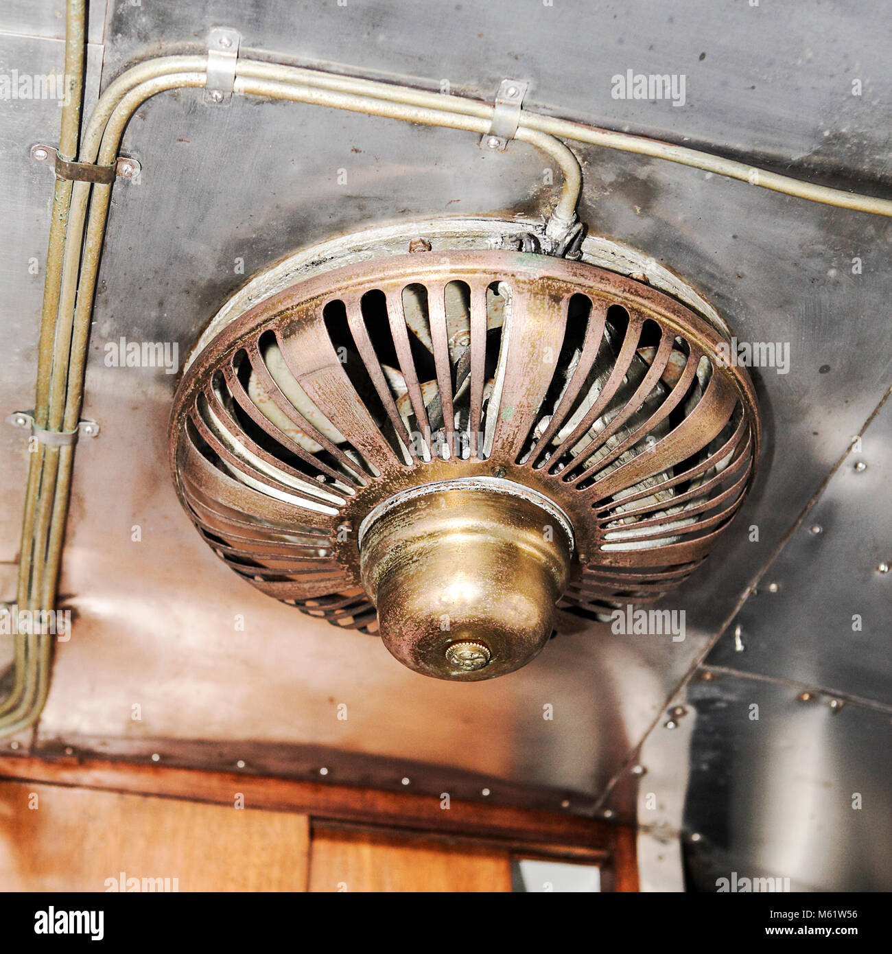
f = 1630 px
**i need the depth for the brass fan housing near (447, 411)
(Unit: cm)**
107.6 cm

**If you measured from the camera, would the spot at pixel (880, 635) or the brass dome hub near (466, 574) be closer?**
The brass dome hub near (466, 574)

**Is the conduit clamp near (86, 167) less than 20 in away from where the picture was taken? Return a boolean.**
False

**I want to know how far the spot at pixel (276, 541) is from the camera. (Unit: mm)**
1177 mm

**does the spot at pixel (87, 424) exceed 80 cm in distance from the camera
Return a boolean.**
True

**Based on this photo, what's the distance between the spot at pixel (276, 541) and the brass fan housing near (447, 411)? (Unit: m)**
0.182 m

